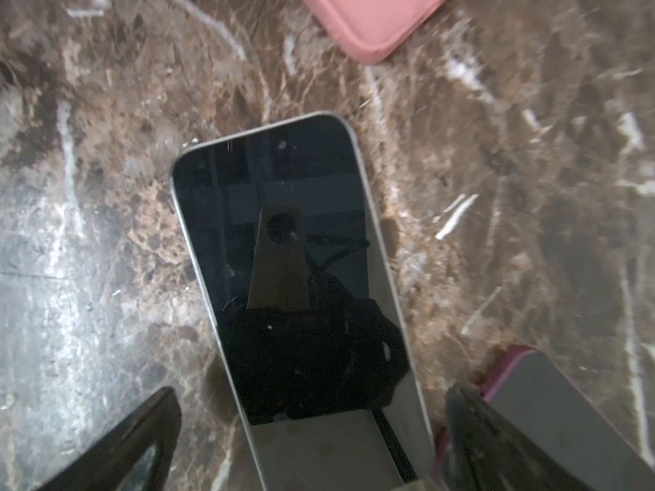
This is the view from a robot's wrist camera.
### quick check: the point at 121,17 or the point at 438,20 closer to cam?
the point at 121,17

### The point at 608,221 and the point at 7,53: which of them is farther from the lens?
the point at 608,221

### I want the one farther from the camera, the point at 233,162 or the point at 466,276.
the point at 466,276

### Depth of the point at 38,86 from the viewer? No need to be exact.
9 cm

